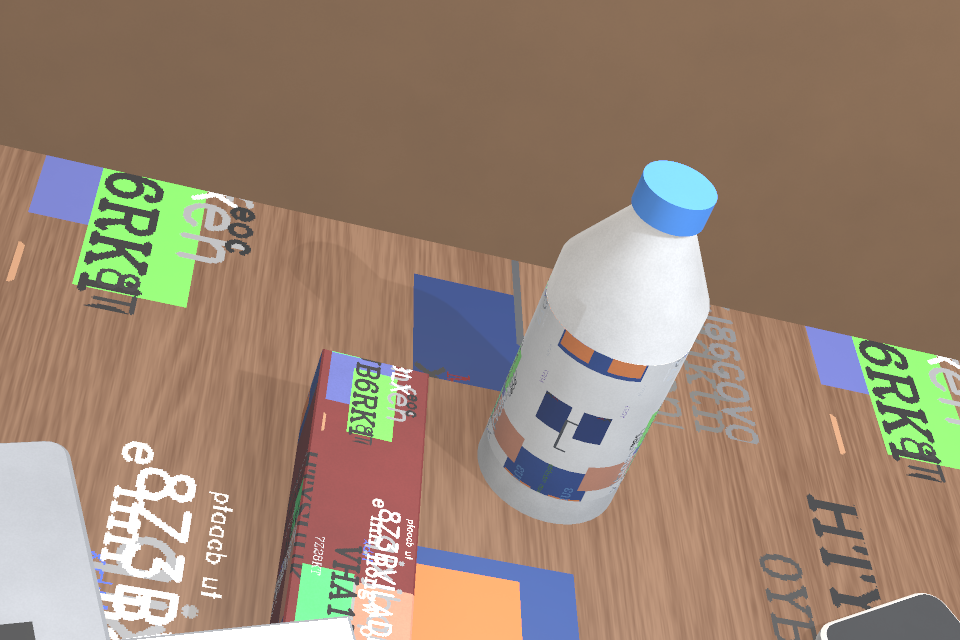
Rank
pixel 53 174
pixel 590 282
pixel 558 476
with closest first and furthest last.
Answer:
pixel 590 282 < pixel 558 476 < pixel 53 174

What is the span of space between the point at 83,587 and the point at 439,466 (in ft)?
0.567

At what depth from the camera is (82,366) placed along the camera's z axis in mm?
659

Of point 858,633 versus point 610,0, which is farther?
point 610,0

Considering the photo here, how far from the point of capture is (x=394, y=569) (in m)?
0.571

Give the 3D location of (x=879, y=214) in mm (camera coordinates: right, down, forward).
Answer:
(216, -57, 853)

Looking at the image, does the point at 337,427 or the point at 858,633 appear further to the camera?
the point at 858,633

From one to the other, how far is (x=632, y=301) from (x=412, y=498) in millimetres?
112

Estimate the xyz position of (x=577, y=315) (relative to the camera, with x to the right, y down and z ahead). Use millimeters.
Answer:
(38, -2, 610)

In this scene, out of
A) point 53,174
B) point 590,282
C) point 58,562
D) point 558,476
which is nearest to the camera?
point 58,562

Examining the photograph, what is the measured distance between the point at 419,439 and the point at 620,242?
0.112m

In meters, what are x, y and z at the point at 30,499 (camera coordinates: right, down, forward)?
(-0.166, 0.066, 0.584)

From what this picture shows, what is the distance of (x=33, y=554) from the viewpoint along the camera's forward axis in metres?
0.566

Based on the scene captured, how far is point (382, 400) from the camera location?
25.00 inches

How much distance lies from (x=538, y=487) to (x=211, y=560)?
14.1 centimetres

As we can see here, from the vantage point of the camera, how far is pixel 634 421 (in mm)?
639

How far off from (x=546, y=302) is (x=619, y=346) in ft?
0.125

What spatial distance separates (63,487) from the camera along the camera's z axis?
592 millimetres

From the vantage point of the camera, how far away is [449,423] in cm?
70.0

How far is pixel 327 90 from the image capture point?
79.3 centimetres

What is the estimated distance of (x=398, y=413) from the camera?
632 mm

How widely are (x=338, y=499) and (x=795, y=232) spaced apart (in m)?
0.370
